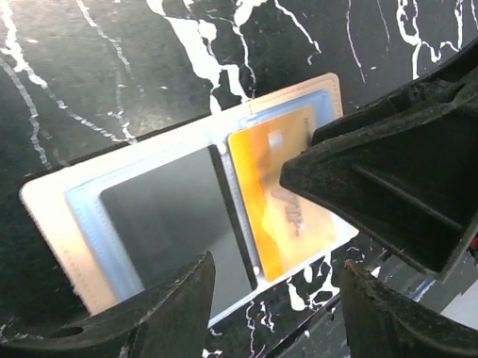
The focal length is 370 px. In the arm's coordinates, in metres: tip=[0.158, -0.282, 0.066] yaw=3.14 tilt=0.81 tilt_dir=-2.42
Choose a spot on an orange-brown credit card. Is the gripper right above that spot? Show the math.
Orange-brown credit card: at (291, 227)
Spot straight below the gripper: (223, 232)
Error right in the image ≈ 0.042 m
Error up in the image ≈ -0.008 m
Image right, in the arm's axes = (cos(yaw), sin(yaw)) = (cos(3.14), sin(3.14)) = (-1.000, 0.002)
Image up, in the arm's axes = (-sin(yaw), cos(yaw)) = (-0.002, -1.000)
Move = error right × image right + error up × image up = 0.042 × (-1.000, 0.002) + (-0.008) × (-0.002, -1.000) = (-0.042, 0.008) m
Goal = tip + move = (0.158, -0.282) + (-0.042, 0.008) = (0.116, -0.274) m
Length of the move = √((-0.042)² + 0.008²) = 0.043 m
Lined up (within 0.02 m)? 0.043 ≥ 0.02, so no
